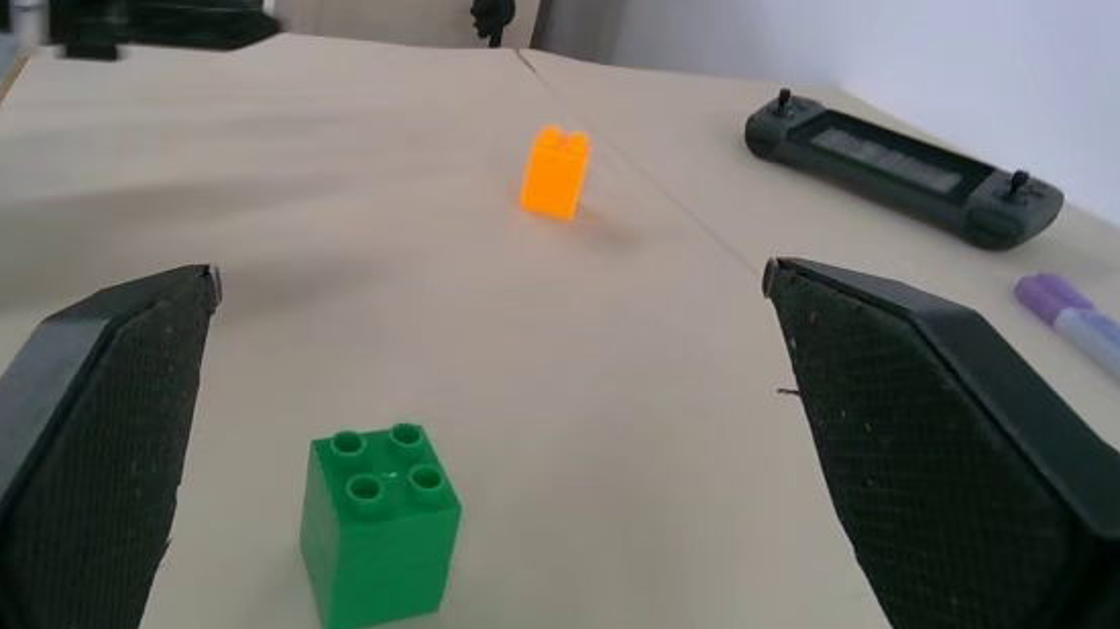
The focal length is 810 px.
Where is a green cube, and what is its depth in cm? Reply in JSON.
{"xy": [379, 524], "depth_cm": 19.4}
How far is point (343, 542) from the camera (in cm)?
19.3
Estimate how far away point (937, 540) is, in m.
0.070
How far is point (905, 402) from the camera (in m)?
0.075
